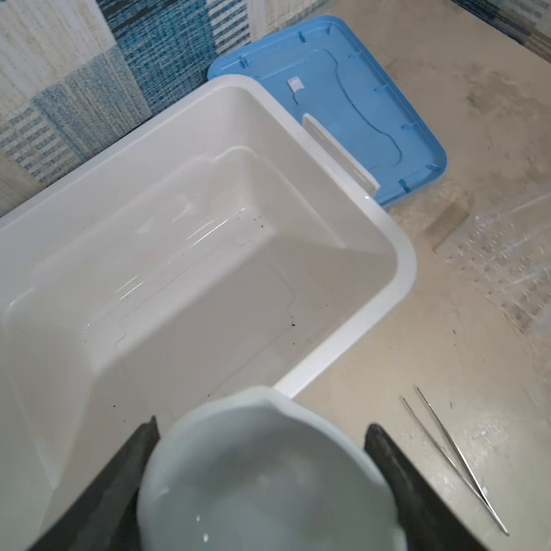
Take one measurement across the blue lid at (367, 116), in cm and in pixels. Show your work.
Actual size ≈ 35.1 cm
Edge pixels: (261, 39), (443, 172)
Size in pixels = √((443 − 261)² + (172 − 39)²) = 225 px
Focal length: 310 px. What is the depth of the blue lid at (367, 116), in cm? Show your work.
Distance = focal length × actual size / size in pixels = 310 × 35.1 / 225 = 48.4 cm
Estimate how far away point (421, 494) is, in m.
0.065
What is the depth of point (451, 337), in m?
0.361
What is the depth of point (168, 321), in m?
0.382
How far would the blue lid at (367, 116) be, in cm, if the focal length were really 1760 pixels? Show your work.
Distance = focal length × actual size / size in pixels = 1760 × 35.1 / 225 = 274.6 cm
